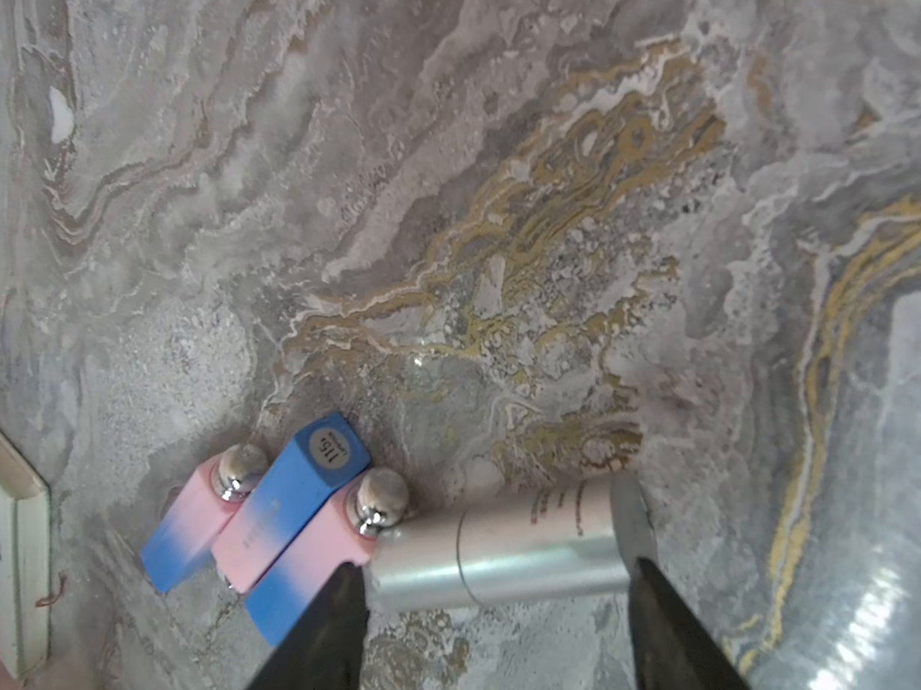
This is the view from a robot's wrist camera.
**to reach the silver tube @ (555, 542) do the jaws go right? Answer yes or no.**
Yes

